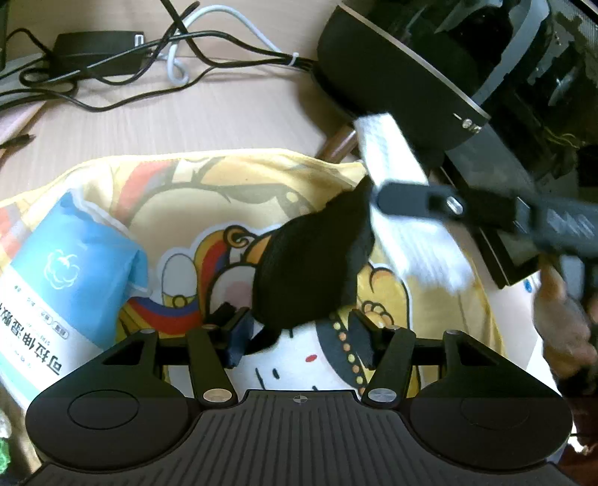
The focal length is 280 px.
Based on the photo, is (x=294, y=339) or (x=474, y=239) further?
(x=474, y=239)

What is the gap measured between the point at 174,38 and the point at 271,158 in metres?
0.144

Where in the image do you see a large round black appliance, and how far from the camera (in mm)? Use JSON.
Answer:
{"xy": [411, 74], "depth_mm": 180}

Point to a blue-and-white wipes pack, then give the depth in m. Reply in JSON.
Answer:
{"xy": [62, 276], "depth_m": 0.088}

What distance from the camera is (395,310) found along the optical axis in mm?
222

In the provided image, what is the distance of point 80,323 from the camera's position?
0.283ft

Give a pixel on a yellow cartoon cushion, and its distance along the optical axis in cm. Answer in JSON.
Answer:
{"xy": [194, 194], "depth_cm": 19.2}

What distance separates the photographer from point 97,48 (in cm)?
17.3

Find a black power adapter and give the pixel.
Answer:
(93, 48)

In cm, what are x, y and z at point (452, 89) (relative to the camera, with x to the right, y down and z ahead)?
(12.3, -12.7, 17.5)

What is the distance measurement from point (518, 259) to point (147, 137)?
1.517 feet

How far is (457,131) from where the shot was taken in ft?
0.710

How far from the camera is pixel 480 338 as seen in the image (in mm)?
259

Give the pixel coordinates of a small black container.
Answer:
[314, 270]

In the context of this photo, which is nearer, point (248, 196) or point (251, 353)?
point (251, 353)

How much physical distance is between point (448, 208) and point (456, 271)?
3.1 cm

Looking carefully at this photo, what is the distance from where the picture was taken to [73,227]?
0.331ft

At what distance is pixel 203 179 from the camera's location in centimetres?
20.1

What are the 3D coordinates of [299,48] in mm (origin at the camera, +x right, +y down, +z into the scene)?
(1, -285, 332)

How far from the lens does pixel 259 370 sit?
0.153 metres

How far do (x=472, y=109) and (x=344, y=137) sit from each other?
0.418 feet

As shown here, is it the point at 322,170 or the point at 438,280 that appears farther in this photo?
the point at 322,170
